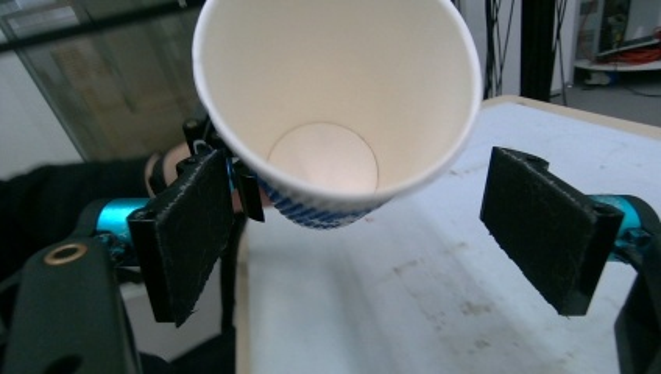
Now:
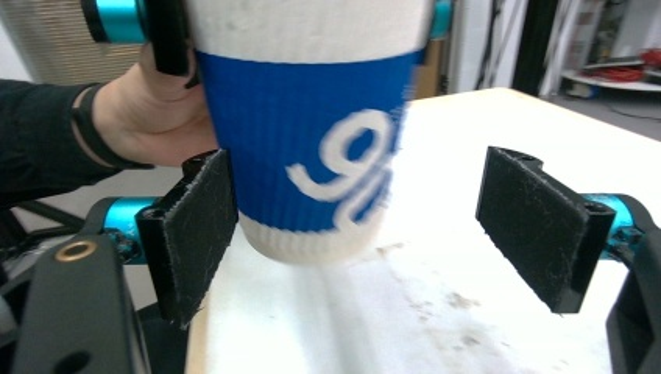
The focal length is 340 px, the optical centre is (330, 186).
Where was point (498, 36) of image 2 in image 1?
[498, 42]
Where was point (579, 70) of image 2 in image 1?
[593, 59]
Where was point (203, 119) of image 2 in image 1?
hidden
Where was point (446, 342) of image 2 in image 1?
[460, 347]
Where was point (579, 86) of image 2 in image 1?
[596, 74]
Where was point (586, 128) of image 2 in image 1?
[589, 126]
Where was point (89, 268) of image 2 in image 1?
on the gripper
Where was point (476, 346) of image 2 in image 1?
[488, 348]
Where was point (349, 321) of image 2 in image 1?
[372, 337]
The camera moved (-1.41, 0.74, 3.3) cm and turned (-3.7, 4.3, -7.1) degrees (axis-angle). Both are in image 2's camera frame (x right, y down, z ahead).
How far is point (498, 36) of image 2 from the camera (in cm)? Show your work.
Same point in image 1: (498, 42)
Lens distortion: small
With the camera's turn undone = (498, 42) rotated by (3.7, -4.3, 7.1) degrees = (489, 42)
Shift in x = 489 - 498 = -9 px, too small to triangulate
Depth by eye ~ 119.5 cm
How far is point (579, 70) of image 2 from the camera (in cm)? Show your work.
Same point in image 1: (593, 59)
Lens distortion: small
With the camera's turn undone = (593, 59) rotated by (3.7, -4.3, 7.1) degrees = (574, 72)
Shift in x = 574 - 579 = -5 px, too small to triangulate
Depth by eye ~ 269.5 cm
